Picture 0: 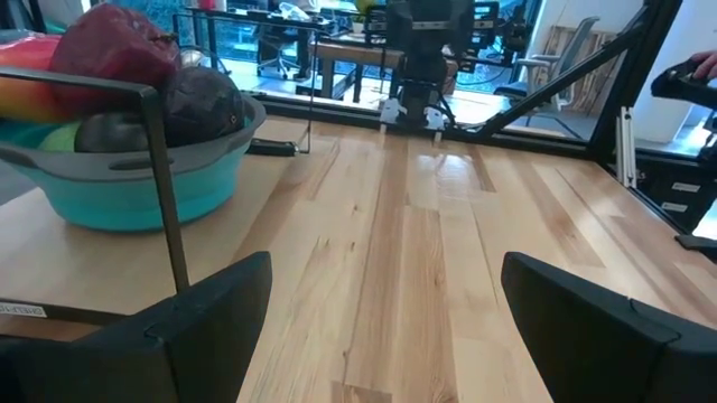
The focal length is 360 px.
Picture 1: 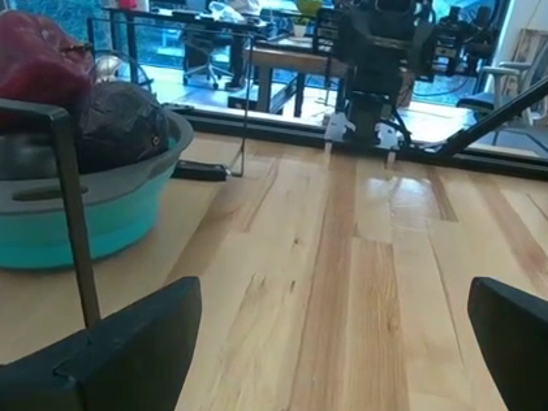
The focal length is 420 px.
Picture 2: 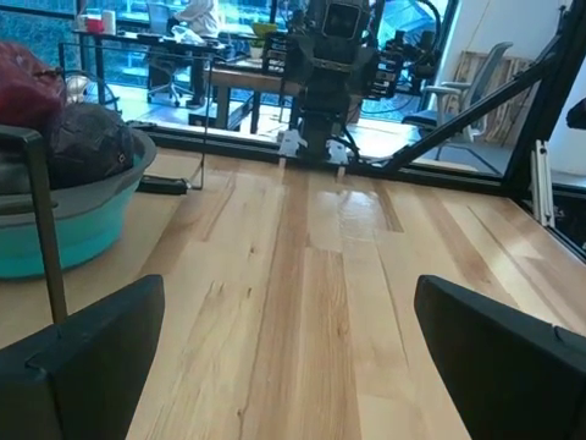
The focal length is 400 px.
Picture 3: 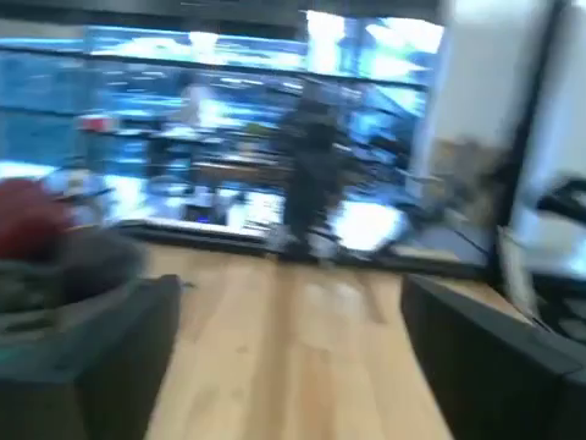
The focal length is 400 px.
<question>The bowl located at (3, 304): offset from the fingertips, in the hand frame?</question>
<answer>Should be 0.180 m to the left, 0.082 m down and 0.127 m forward.</answer>
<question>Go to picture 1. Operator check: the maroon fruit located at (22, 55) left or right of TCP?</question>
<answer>Pretty sure it's left.</answer>
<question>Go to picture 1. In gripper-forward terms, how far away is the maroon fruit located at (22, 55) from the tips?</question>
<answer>It's 0.154 m.</answer>
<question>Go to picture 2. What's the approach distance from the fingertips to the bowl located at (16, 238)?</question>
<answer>Roughly 0.138 m.</answer>
